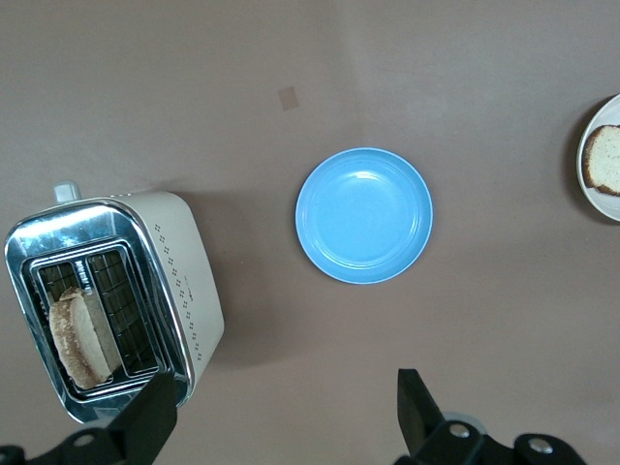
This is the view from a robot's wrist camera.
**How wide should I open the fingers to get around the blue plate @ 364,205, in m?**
0.200 m

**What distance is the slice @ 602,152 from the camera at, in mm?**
547 mm

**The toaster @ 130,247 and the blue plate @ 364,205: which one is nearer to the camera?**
The toaster

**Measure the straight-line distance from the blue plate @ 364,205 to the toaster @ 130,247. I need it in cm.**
32.0 cm

